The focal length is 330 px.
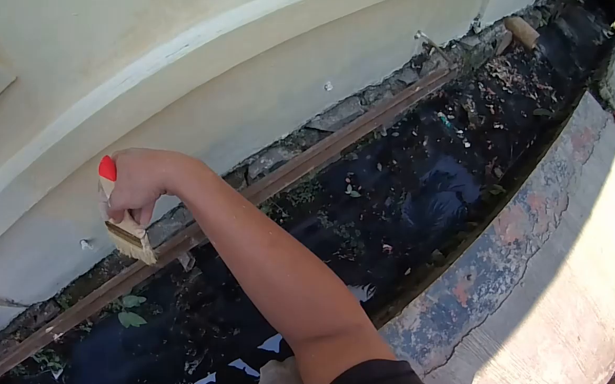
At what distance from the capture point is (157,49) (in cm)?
36.2

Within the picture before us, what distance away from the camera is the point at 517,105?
1172mm

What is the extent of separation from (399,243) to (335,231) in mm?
202

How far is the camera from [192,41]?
0.379m

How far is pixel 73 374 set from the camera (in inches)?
28.54

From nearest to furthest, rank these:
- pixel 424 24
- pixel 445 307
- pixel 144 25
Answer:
pixel 144 25
pixel 445 307
pixel 424 24

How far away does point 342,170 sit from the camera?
40.84 inches

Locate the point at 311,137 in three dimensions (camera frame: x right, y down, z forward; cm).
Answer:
(1.3, -14.3, 83.7)

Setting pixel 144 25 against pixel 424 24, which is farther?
pixel 424 24

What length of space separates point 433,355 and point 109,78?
74.4 centimetres

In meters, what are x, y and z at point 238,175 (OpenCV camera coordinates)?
(-0.169, -0.040, 0.788)

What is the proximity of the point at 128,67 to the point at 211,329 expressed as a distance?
0.751 meters

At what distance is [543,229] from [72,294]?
125.7cm

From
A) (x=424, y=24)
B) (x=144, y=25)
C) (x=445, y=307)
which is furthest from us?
(x=424, y=24)

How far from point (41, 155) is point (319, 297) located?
388 millimetres

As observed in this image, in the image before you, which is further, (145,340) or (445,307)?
(145,340)

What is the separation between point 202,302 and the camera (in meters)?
0.866

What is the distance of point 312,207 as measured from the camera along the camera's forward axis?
990mm

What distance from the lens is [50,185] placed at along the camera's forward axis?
1.197 ft

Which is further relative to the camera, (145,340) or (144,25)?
(145,340)

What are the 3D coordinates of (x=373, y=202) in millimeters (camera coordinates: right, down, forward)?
(207, 30, 1002)

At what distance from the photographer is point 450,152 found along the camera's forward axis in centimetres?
107.8

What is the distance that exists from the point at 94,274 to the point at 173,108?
536 millimetres
